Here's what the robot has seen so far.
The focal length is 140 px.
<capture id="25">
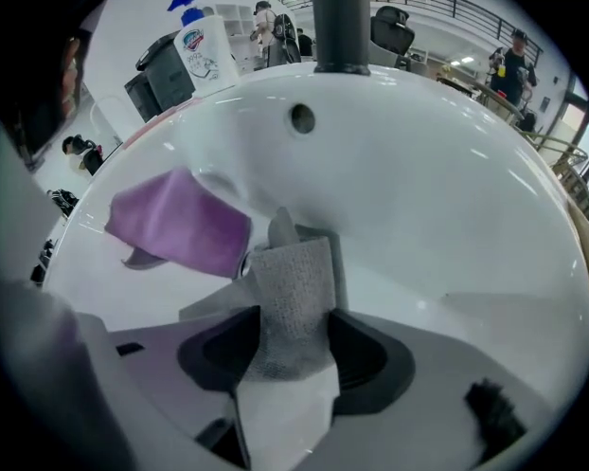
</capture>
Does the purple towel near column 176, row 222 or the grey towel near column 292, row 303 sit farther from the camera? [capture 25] purple towel
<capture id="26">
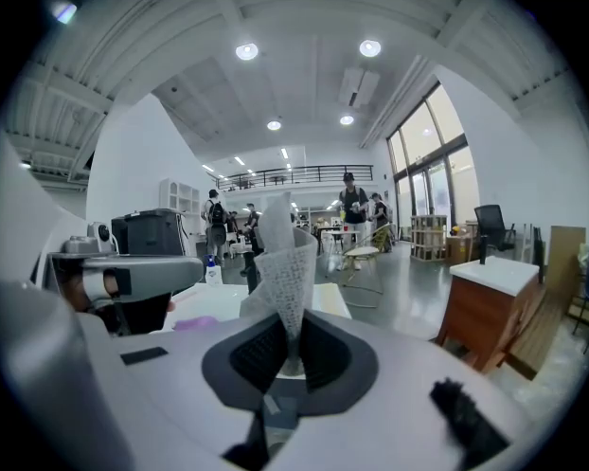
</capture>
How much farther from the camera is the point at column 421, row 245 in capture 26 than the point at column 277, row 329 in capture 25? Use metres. 2.111
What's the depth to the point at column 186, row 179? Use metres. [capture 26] 2.830
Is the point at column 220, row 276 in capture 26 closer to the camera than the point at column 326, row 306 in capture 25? Nope
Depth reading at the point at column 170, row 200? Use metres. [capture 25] 0.144
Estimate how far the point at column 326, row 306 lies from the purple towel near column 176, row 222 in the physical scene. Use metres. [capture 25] 0.180
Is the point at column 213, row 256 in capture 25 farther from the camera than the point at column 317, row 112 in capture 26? Nope
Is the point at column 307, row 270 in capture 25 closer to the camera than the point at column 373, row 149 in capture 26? Yep
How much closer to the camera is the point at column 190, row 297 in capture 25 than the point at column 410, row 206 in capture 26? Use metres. 3.926
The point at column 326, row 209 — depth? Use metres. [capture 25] 0.110
